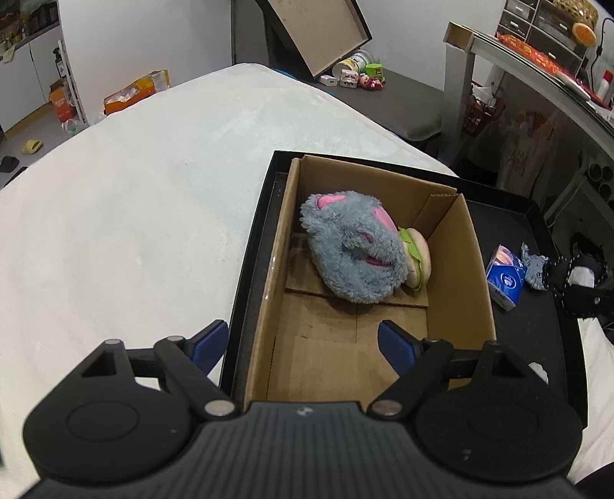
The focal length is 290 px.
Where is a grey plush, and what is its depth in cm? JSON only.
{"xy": [346, 233], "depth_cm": 20.7}
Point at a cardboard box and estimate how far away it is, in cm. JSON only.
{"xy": [314, 351], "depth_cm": 22.5}
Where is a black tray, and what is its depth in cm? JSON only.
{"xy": [538, 328], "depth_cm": 25.8}
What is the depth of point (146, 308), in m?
0.243
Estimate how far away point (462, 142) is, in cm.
58.6
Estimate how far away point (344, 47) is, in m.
0.657
